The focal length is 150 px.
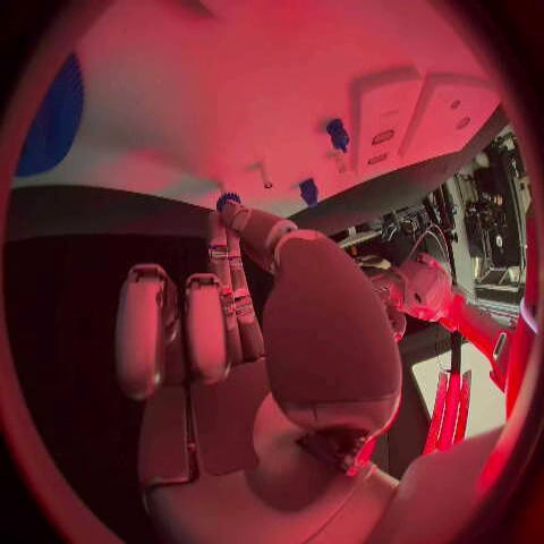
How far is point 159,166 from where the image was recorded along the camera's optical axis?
0.279 feet

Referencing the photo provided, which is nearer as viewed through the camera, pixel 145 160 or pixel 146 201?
pixel 145 160

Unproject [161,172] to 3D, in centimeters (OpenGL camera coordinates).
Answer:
(-8.2, 6.2, -9.2)

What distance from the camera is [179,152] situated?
0.273 ft

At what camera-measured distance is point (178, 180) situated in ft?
0.353

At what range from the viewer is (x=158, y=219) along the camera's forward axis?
15.2cm

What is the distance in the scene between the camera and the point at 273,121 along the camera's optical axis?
0.085 metres

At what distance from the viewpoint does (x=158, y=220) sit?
155mm

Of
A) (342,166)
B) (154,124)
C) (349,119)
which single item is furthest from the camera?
(342,166)

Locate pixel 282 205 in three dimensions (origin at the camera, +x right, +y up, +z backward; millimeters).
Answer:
(22, 80, -220)

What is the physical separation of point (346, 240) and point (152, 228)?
163.2 cm

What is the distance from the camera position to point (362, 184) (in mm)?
205

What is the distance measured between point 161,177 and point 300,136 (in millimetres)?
114

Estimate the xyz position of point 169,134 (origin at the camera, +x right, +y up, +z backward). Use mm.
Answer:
(-60, 67, -67)

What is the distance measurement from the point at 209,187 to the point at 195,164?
0.032m

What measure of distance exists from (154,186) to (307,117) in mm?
128

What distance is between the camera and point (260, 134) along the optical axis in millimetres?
92

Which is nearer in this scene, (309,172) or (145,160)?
(145,160)

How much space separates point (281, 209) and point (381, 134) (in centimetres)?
16.2

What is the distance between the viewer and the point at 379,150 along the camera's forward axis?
0.376 ft

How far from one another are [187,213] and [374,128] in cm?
20.9

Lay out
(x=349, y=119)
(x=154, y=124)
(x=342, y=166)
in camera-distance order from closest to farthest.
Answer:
(x=154, y=124) < (x=349, y=119) < (x=342, y=166)

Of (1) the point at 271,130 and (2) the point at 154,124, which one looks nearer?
(2) the point at 154,124
